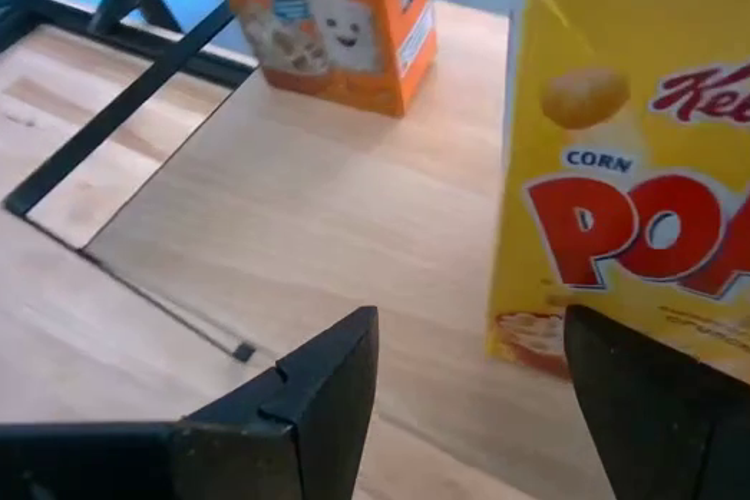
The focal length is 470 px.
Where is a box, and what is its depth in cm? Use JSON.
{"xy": [343, 40], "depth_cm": 17.6}
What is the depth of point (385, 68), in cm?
18.2
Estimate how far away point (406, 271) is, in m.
0.17
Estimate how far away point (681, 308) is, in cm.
9.1
